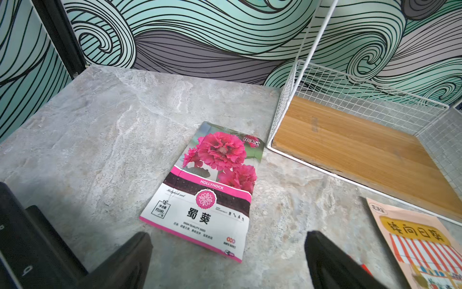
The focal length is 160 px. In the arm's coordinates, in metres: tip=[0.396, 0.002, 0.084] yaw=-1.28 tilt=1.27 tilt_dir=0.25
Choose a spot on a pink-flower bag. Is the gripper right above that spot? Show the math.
Pink-flower bag: pixel (198, 207)
Spot straight below the gripper: (217, 270)
Gap right in the image ~ -0.024 m
Gap up in the image ~ 0.055 m
Image right, in the arm's axes = (cos(yaw), sin(yaw)) = (cos(-1.28), sin(-1.28)) = (0.287, -0.958)
Image up, in the arm's axes = (-sin(yaw), cos(yaw)) = (0.958, 0.287)
Move = gap right * image right + gap up * image up = -0.024 * (0.287, -0.958) + 0.055 * (0.958, 0.287) = (0.046, 0.039) m
Target = tip + move = (0.396, 0.002) + (0.046, 0.039) = (0.442, 0.041) m
Length of the move = sqrt(0.046**2 + 0.039**2) = 0.060 m
Lined up (within 0.02 m)? 0.060 >= 0.02, so no
